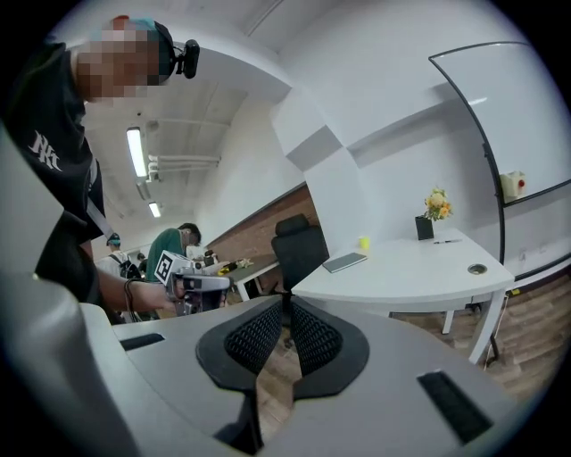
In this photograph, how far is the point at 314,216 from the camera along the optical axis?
1.356 meters

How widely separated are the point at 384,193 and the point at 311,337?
1.106 meters

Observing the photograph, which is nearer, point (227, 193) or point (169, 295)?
point (169, 295)

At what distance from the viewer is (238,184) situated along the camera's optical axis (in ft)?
6.396

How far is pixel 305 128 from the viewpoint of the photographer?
815 millimetres

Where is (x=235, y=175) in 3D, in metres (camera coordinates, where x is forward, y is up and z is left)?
(1.947, 0.858, 0.800)

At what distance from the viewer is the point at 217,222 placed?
9.569 feet

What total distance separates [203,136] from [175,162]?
653 millimetres

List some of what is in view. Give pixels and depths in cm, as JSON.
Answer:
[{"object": "desk", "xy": [402, 267], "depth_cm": 41.9}]

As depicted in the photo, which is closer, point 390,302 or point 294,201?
point 390,302

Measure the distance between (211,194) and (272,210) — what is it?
1.935 meters

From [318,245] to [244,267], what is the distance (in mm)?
969

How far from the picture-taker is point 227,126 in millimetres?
1785

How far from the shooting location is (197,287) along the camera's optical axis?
0.227 m

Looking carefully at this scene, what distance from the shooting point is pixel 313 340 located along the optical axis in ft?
0.248

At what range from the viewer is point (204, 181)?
2.992 metres

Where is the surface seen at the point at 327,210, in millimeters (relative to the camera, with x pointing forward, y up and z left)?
(1036, 158, -324)

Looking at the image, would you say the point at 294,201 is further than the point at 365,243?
Yes
